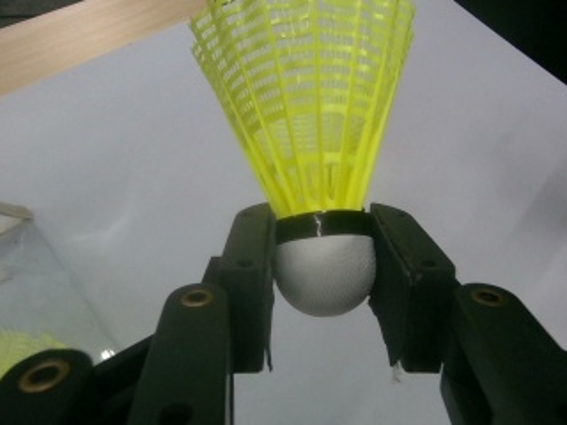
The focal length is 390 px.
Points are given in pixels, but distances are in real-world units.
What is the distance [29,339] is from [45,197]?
108mm

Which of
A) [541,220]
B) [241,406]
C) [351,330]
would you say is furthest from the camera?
[541,220]

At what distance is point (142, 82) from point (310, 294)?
343 millimetres

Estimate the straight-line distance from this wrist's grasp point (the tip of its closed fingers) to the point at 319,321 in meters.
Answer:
0.20

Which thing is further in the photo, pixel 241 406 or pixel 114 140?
pixel 114 140

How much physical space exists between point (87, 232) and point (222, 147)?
0.437 feet

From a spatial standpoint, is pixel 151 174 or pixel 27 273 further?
pixel 151 174

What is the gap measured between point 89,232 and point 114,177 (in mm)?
51

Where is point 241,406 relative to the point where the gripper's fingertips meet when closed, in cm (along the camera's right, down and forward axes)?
(-3.9, 12.6, 15.1)

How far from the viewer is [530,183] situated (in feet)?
1.31

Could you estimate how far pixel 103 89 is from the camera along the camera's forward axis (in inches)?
13.95

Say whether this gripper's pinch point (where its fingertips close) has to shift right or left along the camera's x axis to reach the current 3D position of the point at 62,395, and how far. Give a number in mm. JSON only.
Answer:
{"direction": "left", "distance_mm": 40}

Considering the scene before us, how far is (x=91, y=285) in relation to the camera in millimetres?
281

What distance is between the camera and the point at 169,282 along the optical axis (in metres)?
0.29

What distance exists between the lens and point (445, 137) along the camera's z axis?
40.7cm

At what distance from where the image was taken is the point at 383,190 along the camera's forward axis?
14.31 inches

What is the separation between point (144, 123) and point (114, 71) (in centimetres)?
6.6

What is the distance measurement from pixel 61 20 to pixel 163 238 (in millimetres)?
288

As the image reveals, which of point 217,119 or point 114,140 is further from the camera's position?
point 217,119

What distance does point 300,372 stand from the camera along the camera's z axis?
28.1 cm

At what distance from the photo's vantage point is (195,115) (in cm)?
36.0

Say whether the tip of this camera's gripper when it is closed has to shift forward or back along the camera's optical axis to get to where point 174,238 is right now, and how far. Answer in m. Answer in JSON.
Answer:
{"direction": "forward", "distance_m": 0.194}

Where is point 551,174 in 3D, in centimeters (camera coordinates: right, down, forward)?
(28.9, -4.1, 41.0)

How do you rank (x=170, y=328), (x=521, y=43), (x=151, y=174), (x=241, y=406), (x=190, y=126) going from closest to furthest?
(x=170, y=328) < (x=241, y=406) < (x=151, y=174) < (x=190, y=126) < (x=521, y=43)

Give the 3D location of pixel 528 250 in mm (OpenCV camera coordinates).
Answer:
(234, 36, 364)

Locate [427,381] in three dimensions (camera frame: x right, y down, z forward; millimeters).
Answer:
(111, 130, 294)

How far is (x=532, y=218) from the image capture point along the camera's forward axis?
0.38m
